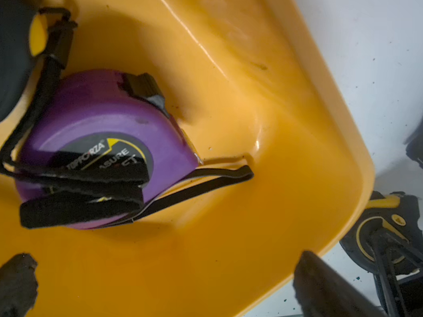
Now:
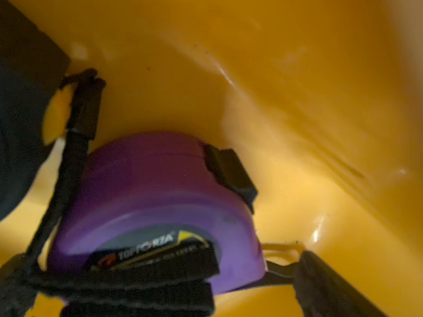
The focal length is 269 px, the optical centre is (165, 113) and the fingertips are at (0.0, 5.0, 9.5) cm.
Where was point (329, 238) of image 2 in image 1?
[267, 147]
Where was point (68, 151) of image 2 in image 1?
[45, 72]
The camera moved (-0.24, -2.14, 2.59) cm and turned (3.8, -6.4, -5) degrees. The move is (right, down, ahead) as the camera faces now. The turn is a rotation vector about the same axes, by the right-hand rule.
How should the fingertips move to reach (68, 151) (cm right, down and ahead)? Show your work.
Match in image 1: (45, 72)
Lens distortion: small, but non-square pixels can throw off triangulation
Depth ≈ 7.8 cm
Right of the camera = (x - centre x) * depth / focal length = (68 - 165) * 7.8 / 269 = -2.8 cm
Down from the camera = (y - centre y) * depth / focal length = (151 - 113) * 7.8 / 269 = 1.1 cm
From the fingertips = (right, down, depth) - fingertips = (-2.8, 1.1, 7.8) - (0.0, 5.0, 9.5) = (-2.8, -3.9, -1.7) cm
Between the fingers? no
